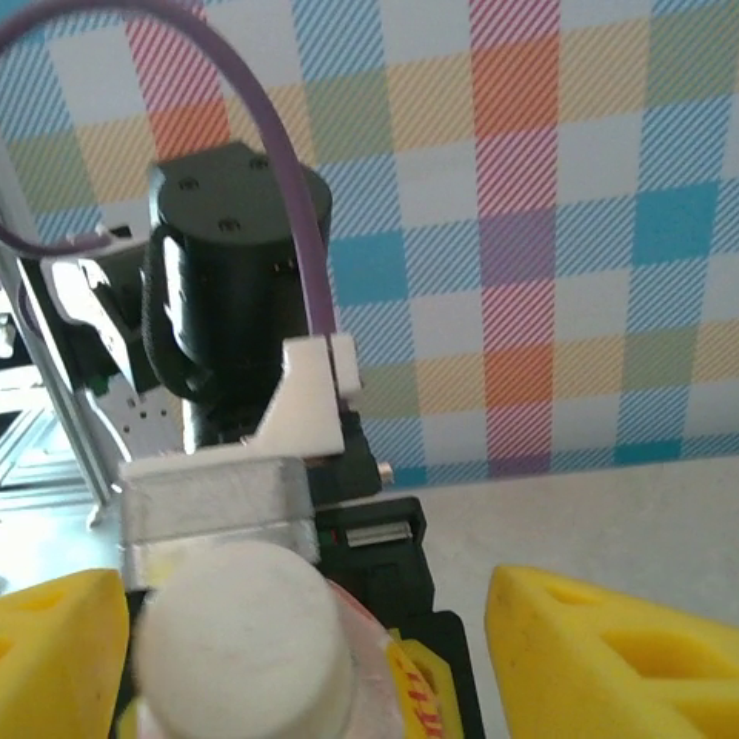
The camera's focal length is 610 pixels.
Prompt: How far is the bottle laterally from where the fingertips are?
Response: 7mm to the left

